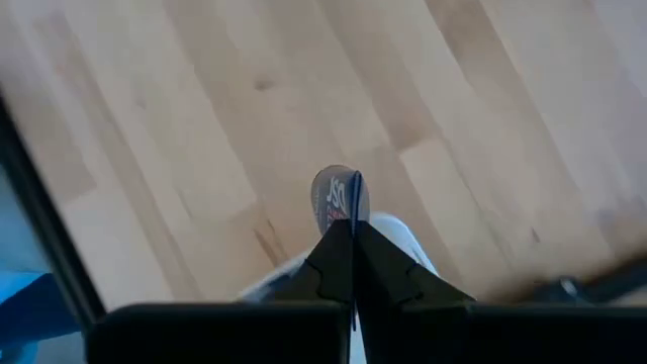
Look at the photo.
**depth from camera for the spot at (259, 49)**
That's 324 millimetres.

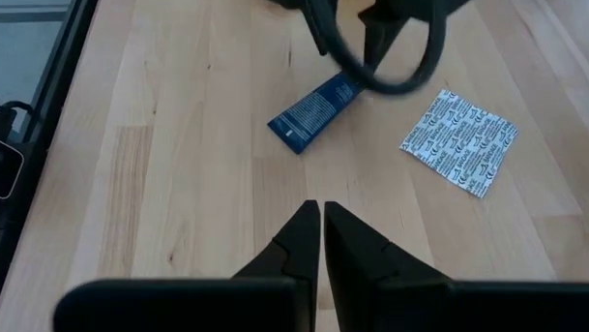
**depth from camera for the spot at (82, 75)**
That's 330 millimetres.

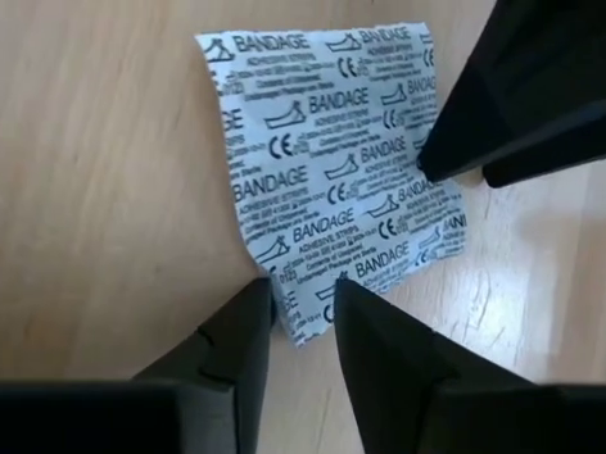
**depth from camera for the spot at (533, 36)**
That's 113 millimetres.

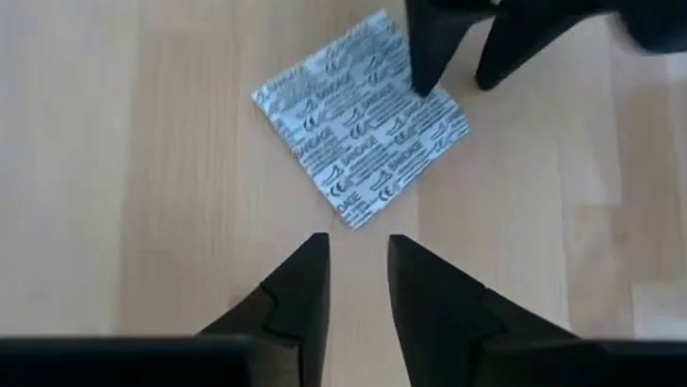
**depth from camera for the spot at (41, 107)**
That's 171 millimetres.

